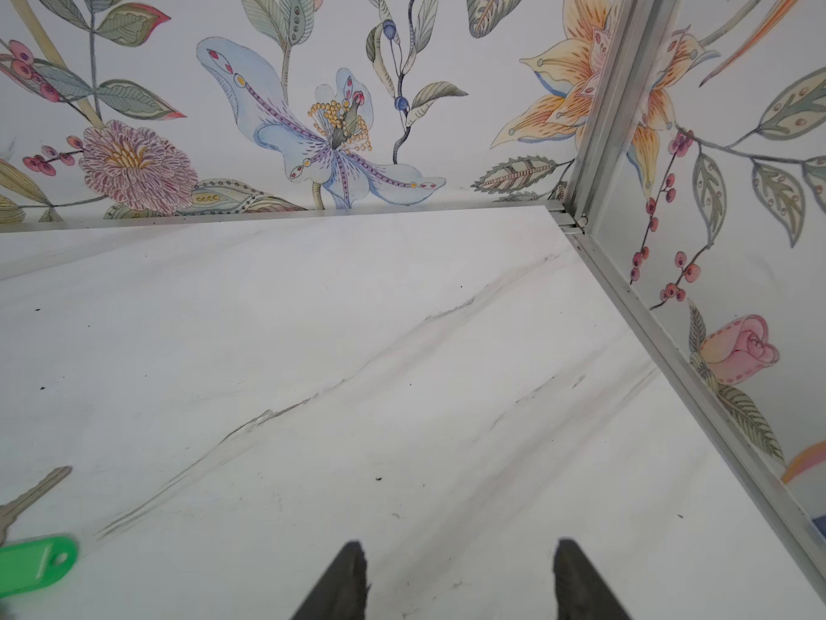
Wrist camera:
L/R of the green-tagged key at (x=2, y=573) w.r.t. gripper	left
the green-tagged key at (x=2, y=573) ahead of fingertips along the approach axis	2.4 in
